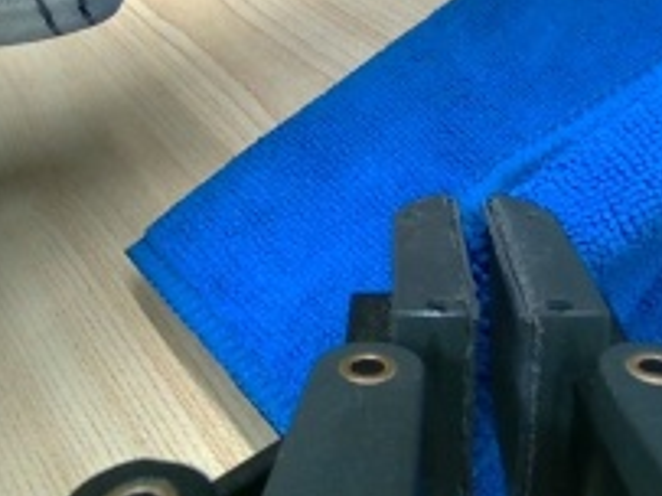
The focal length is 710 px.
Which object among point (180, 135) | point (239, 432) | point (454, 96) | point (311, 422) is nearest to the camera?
point (311, 422)

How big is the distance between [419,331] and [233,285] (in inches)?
3.70

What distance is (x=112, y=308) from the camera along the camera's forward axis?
0.600 ft

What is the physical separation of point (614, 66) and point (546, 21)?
0.086ft

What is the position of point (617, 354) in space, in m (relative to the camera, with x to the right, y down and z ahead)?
(0.029, 0.011, 0.070)

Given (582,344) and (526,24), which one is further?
(526,24)

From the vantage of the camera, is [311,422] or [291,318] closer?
[311,422]

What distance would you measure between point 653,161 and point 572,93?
6.4 centimetres

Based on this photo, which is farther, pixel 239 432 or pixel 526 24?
pixel 526 24

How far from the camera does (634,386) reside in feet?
0.212

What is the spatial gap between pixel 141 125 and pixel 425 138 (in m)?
0.089

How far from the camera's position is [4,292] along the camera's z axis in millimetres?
195

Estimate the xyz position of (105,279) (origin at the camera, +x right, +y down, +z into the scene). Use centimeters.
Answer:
(-5.7, 0.8, 18.9)

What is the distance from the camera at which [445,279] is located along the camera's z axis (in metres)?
0.084

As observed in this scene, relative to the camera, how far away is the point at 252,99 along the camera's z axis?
211mm

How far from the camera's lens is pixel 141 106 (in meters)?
0.221

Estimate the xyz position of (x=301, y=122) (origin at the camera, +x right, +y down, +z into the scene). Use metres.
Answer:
(-0.007, -0.034, 0.189)

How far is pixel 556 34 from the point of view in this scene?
0.626ft

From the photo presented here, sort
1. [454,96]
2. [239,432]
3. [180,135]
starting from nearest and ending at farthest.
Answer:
1. [239,432]
2. [454,96]
3. [180,135]

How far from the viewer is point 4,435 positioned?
6.75 inches

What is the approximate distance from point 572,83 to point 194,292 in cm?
11.0

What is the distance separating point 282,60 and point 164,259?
0.079m

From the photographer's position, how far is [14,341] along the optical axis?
0.609 ft
